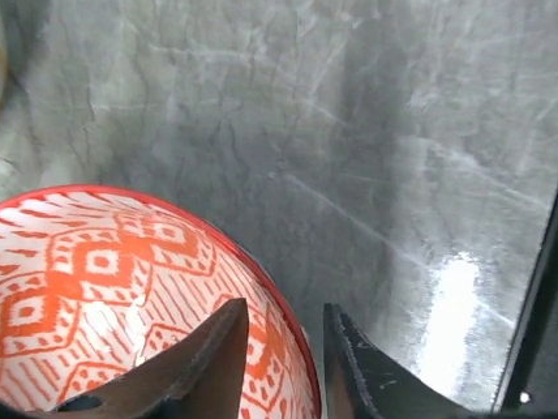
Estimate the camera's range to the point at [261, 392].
Around 0.167 m.
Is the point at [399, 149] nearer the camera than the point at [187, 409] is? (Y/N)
N
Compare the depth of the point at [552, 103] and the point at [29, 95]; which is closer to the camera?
The closer one is the point at [552, 103].
